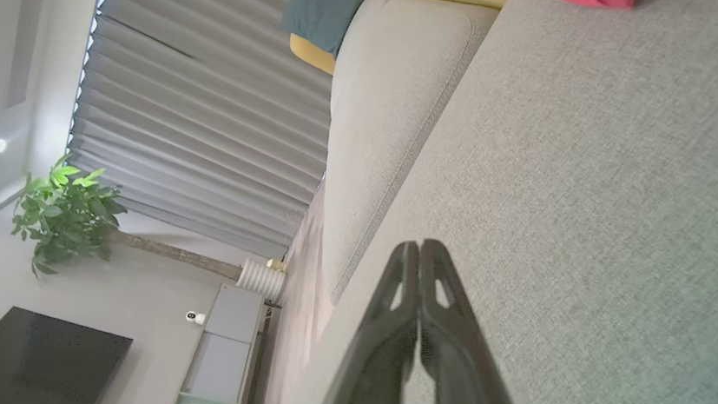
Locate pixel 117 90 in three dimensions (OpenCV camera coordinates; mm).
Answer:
(-1962, -906, 3798)

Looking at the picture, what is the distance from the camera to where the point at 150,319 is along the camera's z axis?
315.1 centimetres

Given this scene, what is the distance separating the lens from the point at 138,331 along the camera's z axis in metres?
3.028

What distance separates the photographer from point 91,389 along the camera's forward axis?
2.490 m

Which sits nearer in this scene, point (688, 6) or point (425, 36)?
point (688, 6)

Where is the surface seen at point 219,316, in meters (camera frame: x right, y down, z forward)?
(-0.966, 0.804, 3.100)

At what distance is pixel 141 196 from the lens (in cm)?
422.3

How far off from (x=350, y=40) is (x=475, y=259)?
2.077 m

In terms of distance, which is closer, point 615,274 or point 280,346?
point 615,274

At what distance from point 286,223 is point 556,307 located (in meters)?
4.274

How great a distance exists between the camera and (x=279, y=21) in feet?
11.671

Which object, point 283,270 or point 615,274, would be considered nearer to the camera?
point 615,274

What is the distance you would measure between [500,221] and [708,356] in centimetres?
12.4

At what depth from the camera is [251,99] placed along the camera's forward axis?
3.843 m

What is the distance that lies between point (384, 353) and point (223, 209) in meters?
4.417

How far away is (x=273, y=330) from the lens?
3339 mm

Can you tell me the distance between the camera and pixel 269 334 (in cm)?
342.1

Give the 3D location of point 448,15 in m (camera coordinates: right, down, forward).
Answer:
(0.147, -0.305, 0.699)

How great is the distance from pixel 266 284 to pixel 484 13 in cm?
337.7

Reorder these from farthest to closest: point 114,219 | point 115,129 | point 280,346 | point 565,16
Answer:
point 115,129, point 114,219, point 280,346, point 565,16

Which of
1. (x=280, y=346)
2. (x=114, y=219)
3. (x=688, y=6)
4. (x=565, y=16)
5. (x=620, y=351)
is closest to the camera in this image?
(x=620, y=351)

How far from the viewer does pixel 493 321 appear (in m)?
0.205

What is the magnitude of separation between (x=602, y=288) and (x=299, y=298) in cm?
283.2
